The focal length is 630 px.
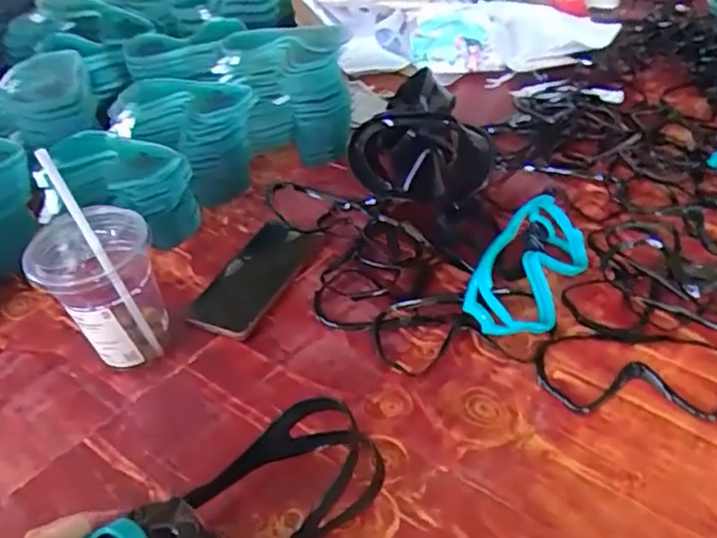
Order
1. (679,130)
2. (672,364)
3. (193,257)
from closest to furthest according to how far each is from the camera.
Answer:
1. (672,364)
2. (193,257)
3. (679,130)

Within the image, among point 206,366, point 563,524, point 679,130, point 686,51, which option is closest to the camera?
point 563,524

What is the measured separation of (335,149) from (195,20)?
0.329 m

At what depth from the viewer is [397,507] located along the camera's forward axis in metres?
0.461

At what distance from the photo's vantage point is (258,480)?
48.4cm

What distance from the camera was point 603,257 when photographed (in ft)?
1.998

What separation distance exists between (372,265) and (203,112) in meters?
0.250

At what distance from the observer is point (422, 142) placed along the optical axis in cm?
72.3

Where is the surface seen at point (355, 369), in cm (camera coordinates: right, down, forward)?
(-0.2, 8.8, 55.3)

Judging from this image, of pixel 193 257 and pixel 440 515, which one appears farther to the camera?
pixel 193 257

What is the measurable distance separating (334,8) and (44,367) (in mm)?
748

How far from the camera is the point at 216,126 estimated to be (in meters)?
0.700

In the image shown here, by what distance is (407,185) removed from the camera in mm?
724

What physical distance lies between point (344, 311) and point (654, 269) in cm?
30.1

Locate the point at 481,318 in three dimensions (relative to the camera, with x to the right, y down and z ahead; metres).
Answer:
(0.108, 0.044, 0.548)

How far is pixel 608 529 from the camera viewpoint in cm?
42.7

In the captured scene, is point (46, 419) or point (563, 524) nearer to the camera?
point (563, 524)

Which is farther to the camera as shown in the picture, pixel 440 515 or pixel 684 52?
pixel 684 52

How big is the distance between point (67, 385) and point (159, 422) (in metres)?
0.105

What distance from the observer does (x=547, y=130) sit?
2.436 ft

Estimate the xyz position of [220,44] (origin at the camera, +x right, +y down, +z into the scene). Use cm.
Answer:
(-17.3, -28.1, 80.5)

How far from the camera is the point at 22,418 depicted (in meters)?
0.555

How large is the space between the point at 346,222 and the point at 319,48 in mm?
204
